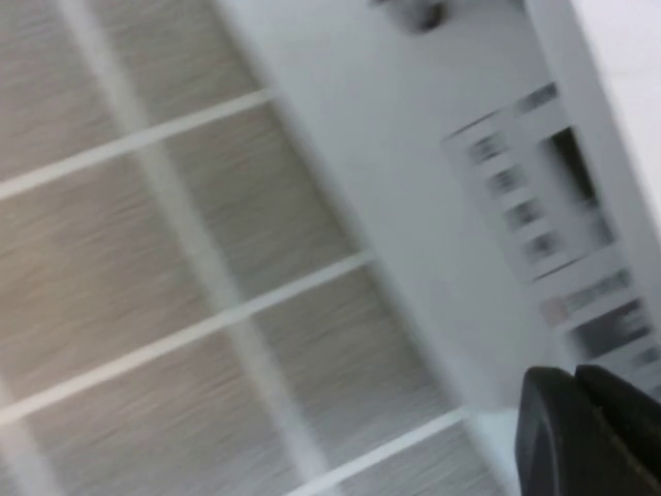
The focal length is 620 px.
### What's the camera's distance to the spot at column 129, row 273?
Approximately 13.8 cm

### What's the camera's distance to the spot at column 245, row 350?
Approximately 14.2 cm

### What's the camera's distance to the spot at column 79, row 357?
Approximately 13.4 cm

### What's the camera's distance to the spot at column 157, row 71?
Approximately 14.4 cm

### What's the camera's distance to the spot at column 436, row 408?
Approximately 14.8 cm

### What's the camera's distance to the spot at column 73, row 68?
Approximately 14.1 cm

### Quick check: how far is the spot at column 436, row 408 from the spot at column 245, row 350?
Approximately 4.7 cm

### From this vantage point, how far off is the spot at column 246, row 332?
Approximately 14.2 cm

